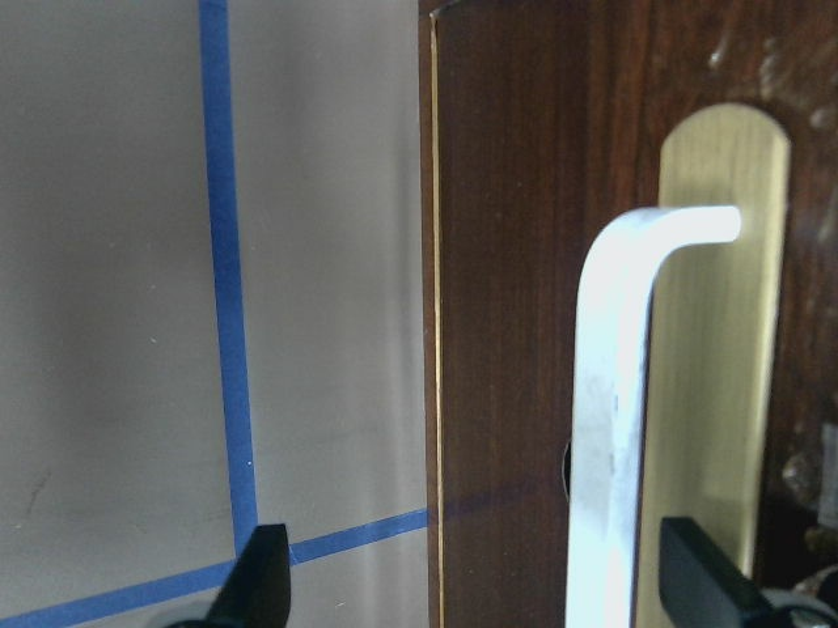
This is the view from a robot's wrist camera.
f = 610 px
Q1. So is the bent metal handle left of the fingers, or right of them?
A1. right

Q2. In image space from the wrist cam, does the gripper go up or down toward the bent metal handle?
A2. up

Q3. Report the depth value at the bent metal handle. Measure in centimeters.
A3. 11.7

